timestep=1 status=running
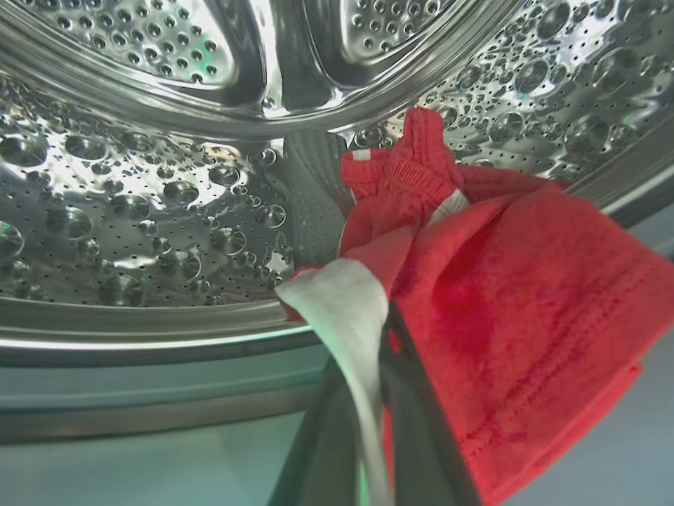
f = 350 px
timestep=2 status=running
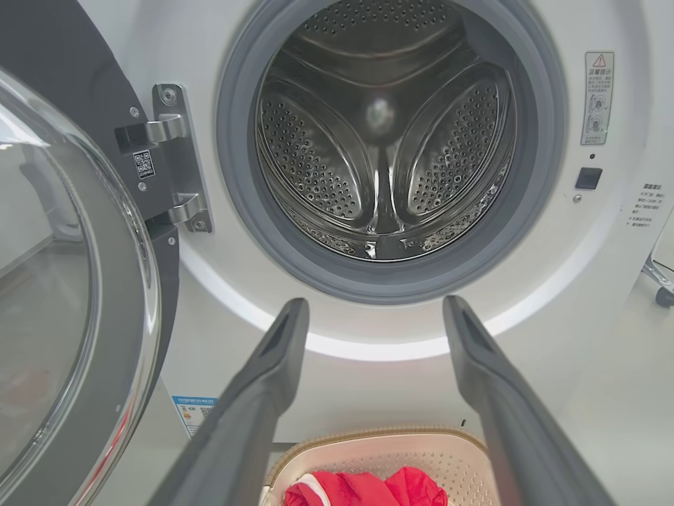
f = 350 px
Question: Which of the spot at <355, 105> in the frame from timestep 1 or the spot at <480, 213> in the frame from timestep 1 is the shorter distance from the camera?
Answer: spot at <480, 213> in the frame from timestep 1

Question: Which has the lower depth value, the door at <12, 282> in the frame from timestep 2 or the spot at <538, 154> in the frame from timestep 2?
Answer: door at <12, 282> in the frame from timestep 2

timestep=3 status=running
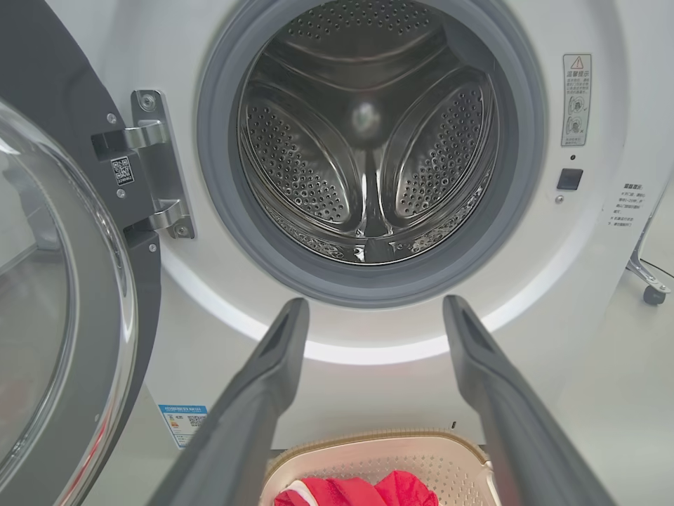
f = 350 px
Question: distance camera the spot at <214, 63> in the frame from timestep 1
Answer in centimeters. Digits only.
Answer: 29.3

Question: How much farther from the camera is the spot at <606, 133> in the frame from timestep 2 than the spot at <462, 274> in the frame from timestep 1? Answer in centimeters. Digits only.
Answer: 16.9

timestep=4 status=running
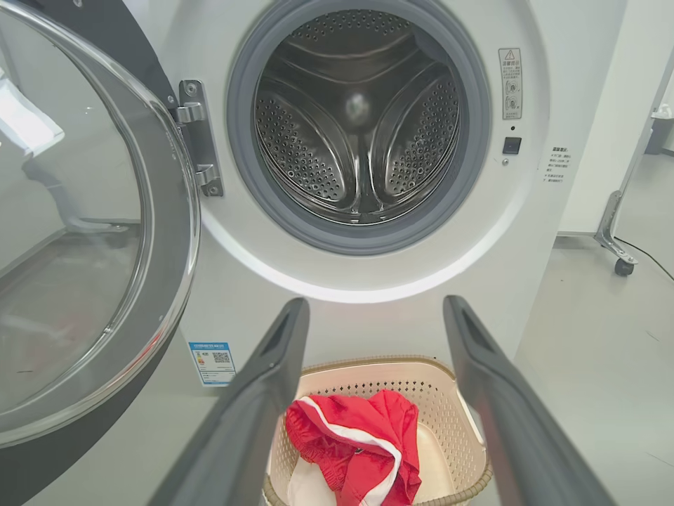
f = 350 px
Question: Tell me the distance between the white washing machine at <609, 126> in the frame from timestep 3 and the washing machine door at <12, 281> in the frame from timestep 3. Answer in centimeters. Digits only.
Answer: 44.5

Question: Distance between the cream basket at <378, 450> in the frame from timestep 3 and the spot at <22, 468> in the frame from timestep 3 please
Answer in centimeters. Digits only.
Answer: 32.8

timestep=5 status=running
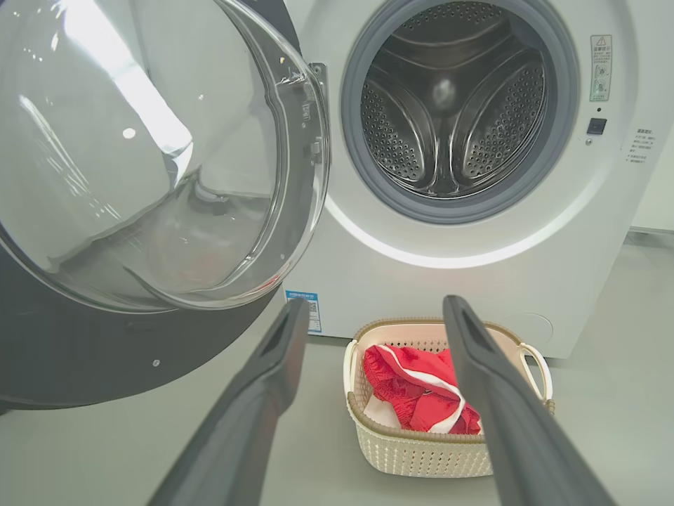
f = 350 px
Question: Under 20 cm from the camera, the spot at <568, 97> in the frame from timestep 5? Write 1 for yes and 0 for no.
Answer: 0

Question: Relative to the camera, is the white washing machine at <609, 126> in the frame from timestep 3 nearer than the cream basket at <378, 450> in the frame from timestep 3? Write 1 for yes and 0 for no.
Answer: 1

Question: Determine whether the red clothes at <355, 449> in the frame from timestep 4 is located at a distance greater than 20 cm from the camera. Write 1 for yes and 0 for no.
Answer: 1

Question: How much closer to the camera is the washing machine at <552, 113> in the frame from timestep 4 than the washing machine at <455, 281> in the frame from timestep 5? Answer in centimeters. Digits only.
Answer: 19.5

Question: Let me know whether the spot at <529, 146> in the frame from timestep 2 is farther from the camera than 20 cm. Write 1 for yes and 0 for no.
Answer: 1

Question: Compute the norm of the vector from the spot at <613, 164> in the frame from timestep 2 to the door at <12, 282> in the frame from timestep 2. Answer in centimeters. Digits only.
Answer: 45.1

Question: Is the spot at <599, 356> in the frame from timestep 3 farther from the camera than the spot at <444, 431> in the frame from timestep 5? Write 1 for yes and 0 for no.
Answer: 1

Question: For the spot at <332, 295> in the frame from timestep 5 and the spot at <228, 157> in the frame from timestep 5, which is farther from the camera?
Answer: spot at <332, 295> in the frame from timestep 5

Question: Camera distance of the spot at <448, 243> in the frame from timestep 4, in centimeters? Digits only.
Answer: 47.8

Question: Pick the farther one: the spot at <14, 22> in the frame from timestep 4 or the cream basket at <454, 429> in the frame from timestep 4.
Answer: cream basket at <454, 429> in the frame from timestep 4

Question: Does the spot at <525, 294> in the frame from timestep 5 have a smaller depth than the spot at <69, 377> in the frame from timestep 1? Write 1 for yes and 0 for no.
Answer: 0

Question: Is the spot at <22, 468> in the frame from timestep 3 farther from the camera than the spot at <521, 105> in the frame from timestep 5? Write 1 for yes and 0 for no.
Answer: 0

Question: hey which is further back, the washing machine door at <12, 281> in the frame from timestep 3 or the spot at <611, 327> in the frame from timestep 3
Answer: spot at <611, 327> in the frame from timestep 3

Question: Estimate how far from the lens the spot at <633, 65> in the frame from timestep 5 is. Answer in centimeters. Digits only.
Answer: 36.6

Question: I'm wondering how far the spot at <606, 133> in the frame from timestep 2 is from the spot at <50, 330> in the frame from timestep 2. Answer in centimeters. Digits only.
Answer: 44.5

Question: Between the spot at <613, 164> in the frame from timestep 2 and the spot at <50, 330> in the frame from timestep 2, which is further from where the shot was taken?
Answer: spot at <613, 164> in the frame from timestep 2

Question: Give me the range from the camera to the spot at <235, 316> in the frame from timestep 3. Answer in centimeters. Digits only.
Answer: 39.3

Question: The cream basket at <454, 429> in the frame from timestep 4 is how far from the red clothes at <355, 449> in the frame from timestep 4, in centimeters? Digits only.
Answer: 14.6

